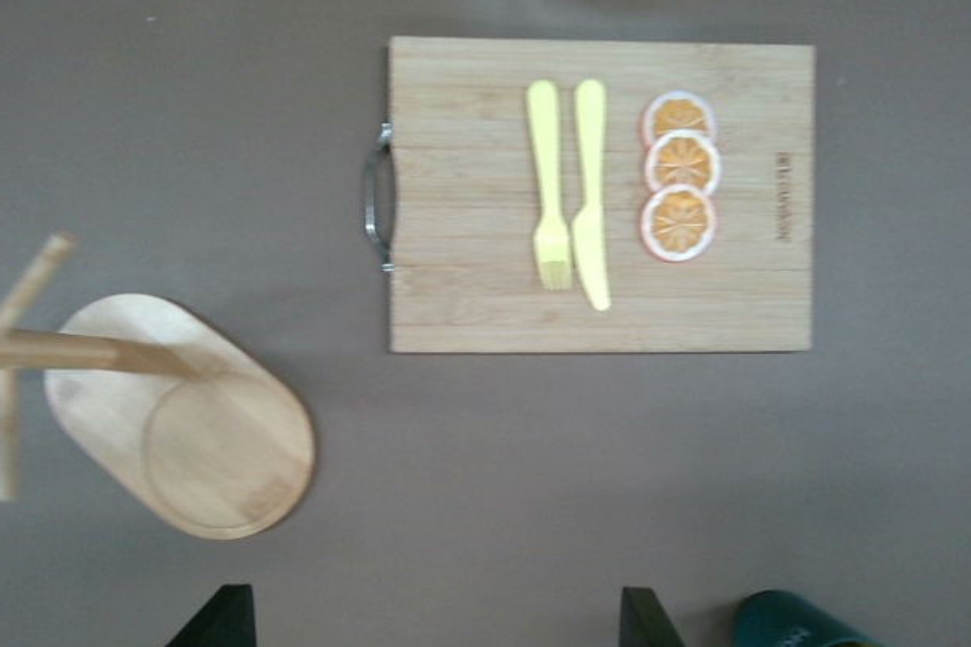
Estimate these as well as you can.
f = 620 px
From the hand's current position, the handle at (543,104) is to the right.
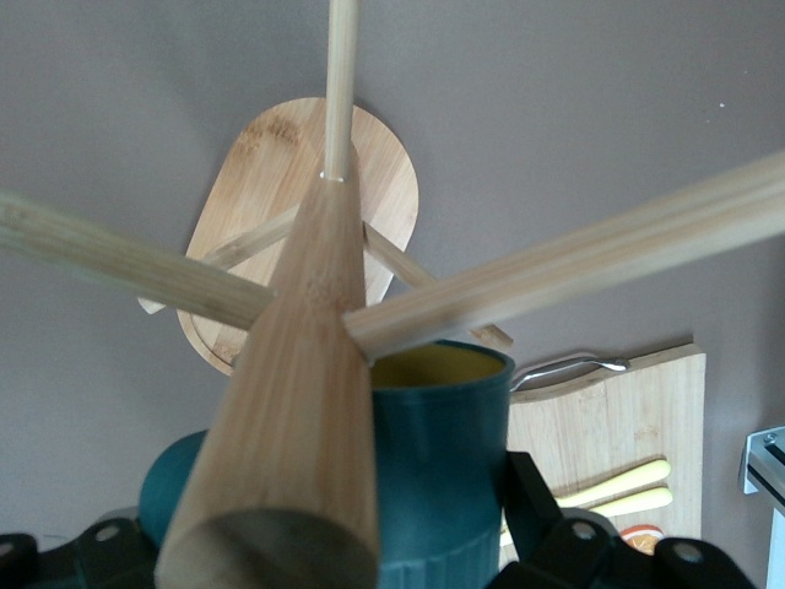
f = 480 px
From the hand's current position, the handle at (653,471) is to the right.
